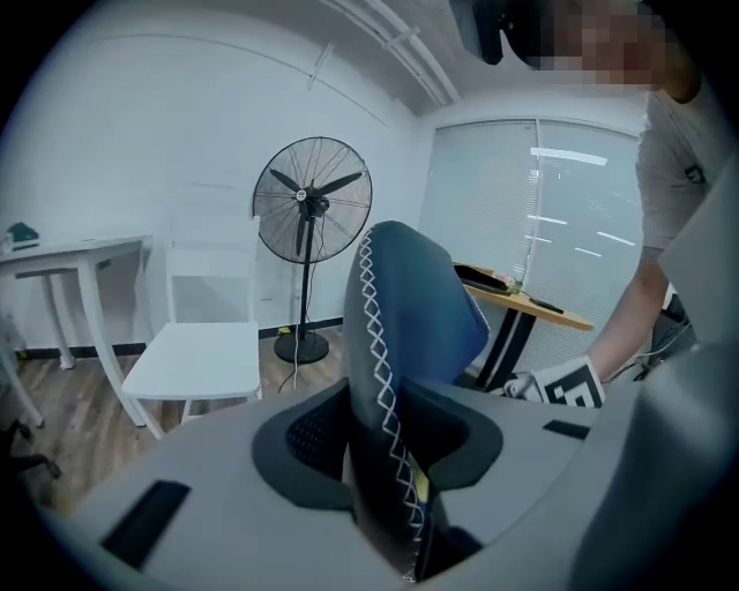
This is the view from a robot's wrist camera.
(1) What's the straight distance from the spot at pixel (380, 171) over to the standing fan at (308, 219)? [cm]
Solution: 101.1
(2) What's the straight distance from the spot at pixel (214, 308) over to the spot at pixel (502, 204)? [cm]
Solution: 230.5
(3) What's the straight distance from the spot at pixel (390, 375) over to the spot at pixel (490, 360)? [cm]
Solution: 135.6
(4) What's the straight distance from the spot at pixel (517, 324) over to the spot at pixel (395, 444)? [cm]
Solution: 89.7
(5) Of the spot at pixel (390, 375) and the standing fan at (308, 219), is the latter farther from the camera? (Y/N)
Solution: Y
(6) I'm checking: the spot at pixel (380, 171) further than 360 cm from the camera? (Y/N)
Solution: N
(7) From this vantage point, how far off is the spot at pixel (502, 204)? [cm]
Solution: 116.7
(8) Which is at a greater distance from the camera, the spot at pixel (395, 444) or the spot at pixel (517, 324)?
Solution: spot at pixel (517, 324)
